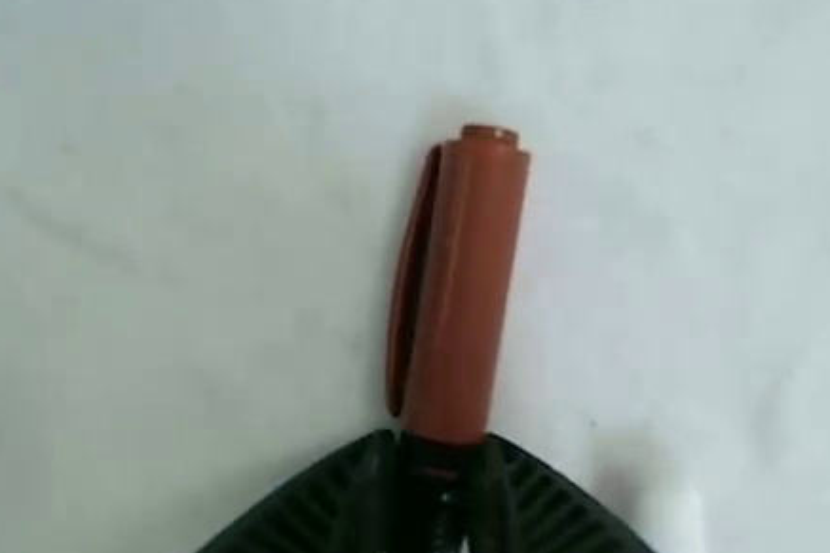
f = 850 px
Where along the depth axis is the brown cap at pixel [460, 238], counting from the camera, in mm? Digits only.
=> 126
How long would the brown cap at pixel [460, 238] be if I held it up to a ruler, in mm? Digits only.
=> 46
